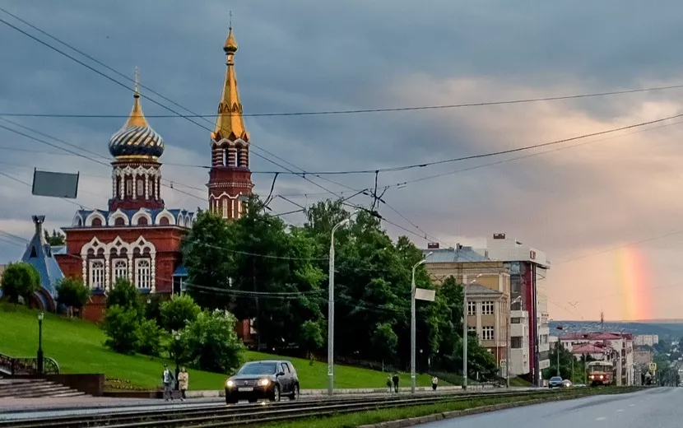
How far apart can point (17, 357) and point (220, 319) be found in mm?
13631

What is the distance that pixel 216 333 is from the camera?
69750 millimetres

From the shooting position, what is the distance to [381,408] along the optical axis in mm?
36812

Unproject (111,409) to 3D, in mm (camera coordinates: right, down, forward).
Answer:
(-7139, 6067, 37500)

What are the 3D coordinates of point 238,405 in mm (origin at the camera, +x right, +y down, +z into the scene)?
(-3134, 5805, 36656)

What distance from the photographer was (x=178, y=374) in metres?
56.5

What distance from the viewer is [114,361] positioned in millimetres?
68000

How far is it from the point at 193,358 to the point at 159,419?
135ft

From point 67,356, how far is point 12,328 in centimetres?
1295

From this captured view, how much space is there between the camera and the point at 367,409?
36094mm

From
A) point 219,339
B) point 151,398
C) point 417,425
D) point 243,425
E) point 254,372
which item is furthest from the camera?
point 219,339

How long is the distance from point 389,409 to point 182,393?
19.2 meters

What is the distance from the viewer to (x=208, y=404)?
1635 inches

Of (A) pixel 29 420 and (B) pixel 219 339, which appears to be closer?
(A) pixel 29 420

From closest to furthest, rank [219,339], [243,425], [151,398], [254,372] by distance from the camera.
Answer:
[243,425] → [254,372] → [151,398] → [219,339]

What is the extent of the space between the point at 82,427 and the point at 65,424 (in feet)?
2.20

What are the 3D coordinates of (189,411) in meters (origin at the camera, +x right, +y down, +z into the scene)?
(-4.19, 5.43, 33.31)

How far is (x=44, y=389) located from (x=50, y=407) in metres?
11.9

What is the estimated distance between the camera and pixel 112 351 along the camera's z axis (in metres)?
73.8

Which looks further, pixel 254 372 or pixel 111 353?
pixel 111 353

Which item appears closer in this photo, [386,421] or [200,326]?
[386,421]

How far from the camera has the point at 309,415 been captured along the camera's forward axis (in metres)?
31.2

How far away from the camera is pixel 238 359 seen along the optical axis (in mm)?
71812
